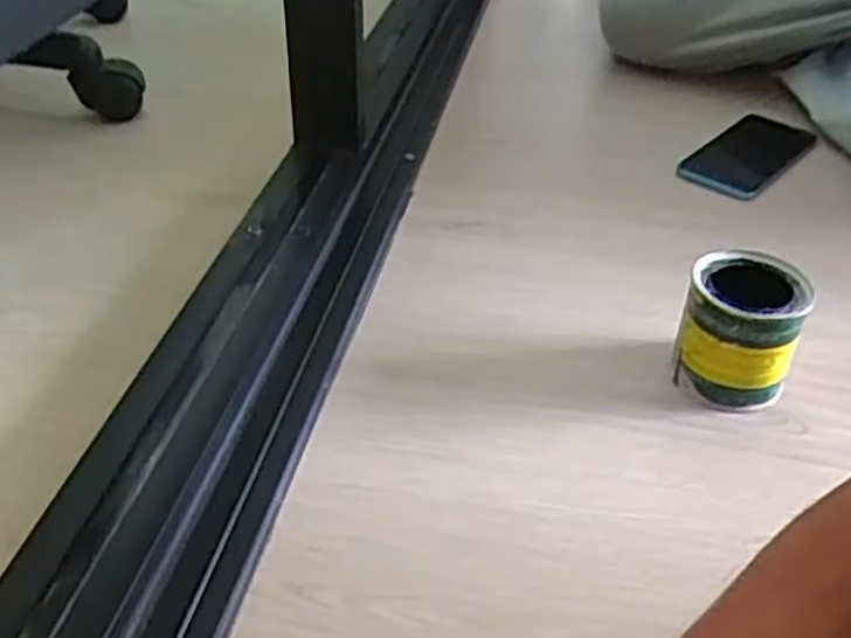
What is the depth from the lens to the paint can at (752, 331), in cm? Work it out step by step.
Edges: (761, 252), (723, 410)
Actual span across the view ≈ 10.6 cm
Span in pixels = sqrt((761 - 723)^2 + (410 - 252)^2) = 163 px
Focal length ≈ 880 px
Distance from the camera = focal length * actual span / span in pixels = 880 * 10.6 / 163 = 57.2 cm
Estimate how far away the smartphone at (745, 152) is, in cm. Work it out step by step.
Edges: (676, 173), (816, 137)
Actual span across the view ≈ 13.9 cm
Span in pixels = sqrt((816 - 676)^2 + (173 - 137)^2) = 145 px
Distance from the camera = focal length * actual span / span in pixels = 880 * 13.9 / 145 = 84.4 cm
